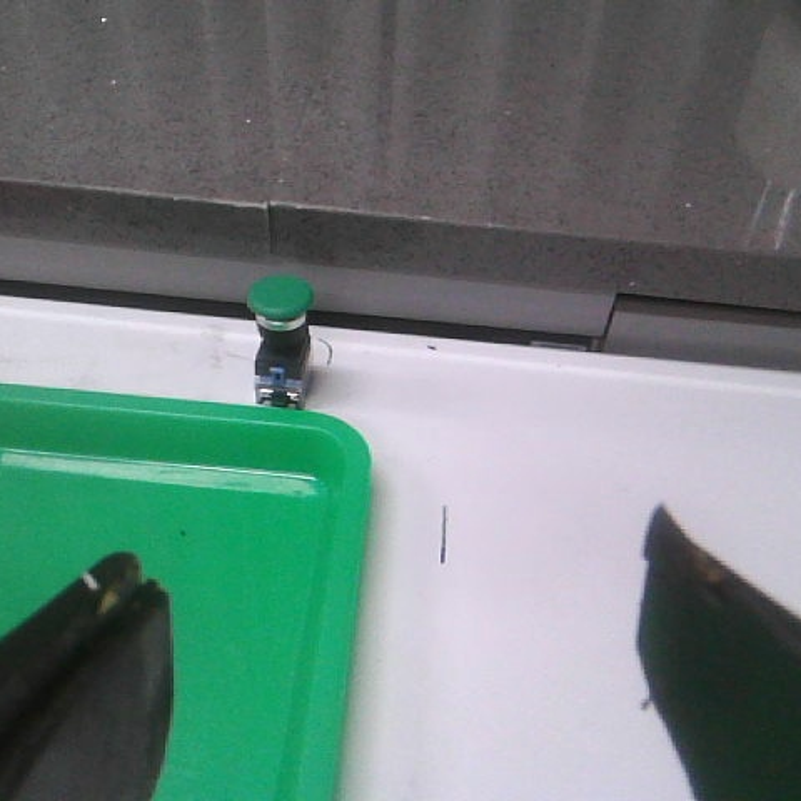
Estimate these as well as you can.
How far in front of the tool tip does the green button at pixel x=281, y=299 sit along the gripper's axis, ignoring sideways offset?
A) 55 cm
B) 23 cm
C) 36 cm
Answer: C
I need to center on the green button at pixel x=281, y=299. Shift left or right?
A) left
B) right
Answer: A
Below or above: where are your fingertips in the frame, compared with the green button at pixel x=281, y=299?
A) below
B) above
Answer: A
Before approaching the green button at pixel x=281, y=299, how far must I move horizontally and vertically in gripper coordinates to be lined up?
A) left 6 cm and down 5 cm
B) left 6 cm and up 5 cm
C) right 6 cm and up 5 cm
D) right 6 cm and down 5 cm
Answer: A
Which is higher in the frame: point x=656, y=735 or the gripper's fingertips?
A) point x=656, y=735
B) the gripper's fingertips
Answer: B
